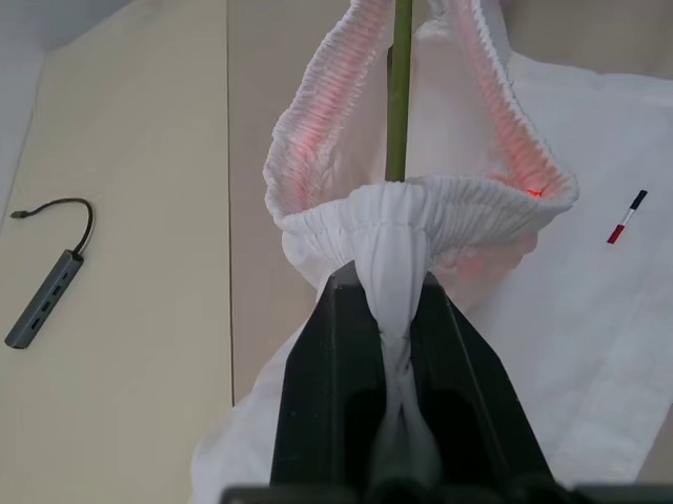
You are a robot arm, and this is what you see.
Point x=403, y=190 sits 0.075 metres from the camera.
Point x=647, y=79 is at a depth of 0.260 metres.
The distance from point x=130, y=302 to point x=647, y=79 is 0.441 metres.
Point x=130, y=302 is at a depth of 0.388 metres.
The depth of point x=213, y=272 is 0.351 metres.
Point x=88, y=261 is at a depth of 0.439 metres.
